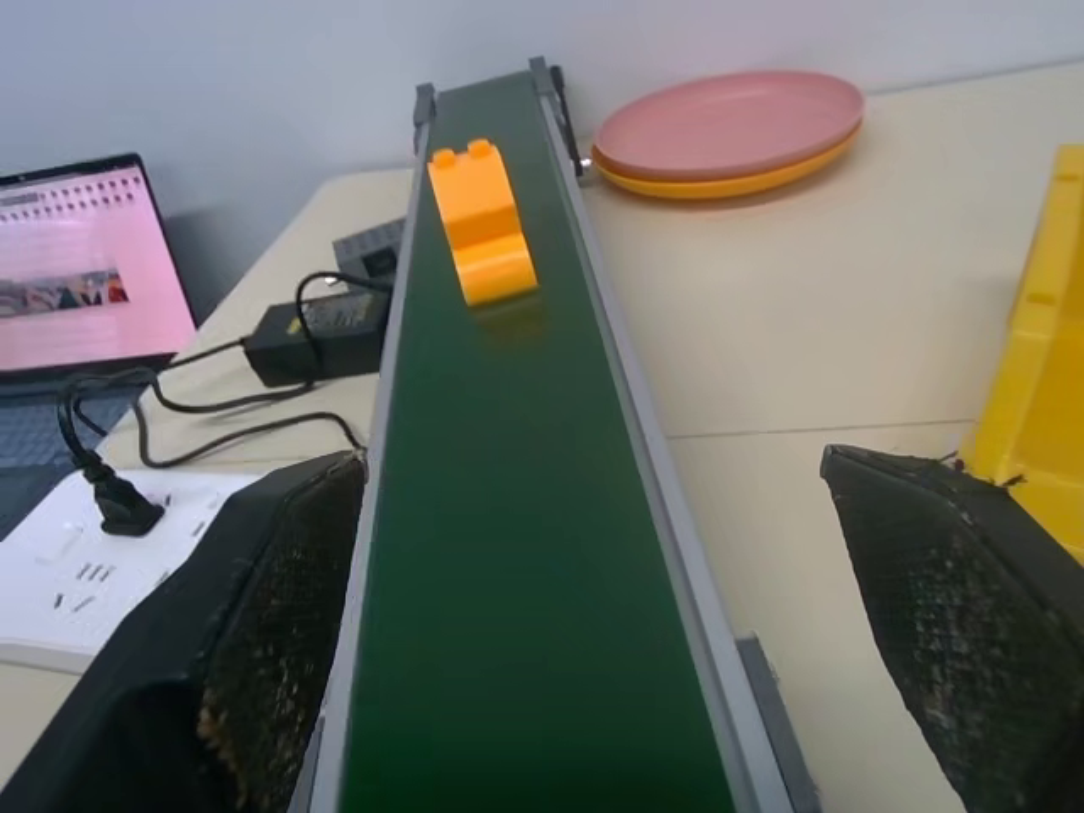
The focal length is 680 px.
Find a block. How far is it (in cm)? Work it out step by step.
Pixel: (483, 219)
Edges: (461, 151), (503, 299)
Size in pixels = sqrt((503 - 461)^2 + (299 - 151)^2) = 154 px
Real size: about 6.9 cm
Distance = focal length * real size / size in pixels = 680 * 6.9 / 154 = 30.5 cm
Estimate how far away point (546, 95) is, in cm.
55.2
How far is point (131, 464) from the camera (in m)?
0.41
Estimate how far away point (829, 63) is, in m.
0.60
